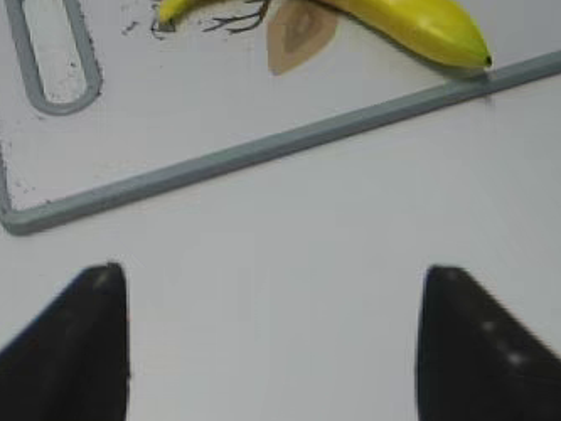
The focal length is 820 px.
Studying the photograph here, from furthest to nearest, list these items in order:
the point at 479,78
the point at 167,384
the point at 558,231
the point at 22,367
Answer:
the point at 479,78, the point at 558,231, the point at 167,384, the point at 22,367

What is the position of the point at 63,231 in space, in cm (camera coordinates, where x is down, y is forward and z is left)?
(1.0, 42.0, 11.0)

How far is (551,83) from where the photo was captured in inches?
18.07

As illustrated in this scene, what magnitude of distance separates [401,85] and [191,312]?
16.8 centimetres

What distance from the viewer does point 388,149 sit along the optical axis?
0.441 meters

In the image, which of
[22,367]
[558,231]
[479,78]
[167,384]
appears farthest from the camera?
[479,78]

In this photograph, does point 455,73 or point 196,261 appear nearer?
point 196,261

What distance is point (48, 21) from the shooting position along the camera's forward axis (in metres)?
0.479

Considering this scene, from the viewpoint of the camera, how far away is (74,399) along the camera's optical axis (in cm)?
9.4

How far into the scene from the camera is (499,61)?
0.459 metres

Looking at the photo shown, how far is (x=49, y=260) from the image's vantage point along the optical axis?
41.2 cm

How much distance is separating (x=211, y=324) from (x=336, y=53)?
17.0cm

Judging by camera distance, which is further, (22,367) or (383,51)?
(383,51)

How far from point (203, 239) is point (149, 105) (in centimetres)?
8.5

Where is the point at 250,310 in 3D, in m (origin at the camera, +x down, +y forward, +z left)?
(0.047, 0.399, 0.014)

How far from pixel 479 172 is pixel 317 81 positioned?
0.326 feet

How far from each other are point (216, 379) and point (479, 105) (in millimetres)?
203

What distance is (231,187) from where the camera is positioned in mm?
430

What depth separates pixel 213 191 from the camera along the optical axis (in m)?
0.430

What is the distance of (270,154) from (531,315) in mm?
149

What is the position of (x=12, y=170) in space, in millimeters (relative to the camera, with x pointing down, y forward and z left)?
(-21, 430, 140)

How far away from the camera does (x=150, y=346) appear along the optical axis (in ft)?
1.286

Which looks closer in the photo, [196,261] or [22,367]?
[22,367]
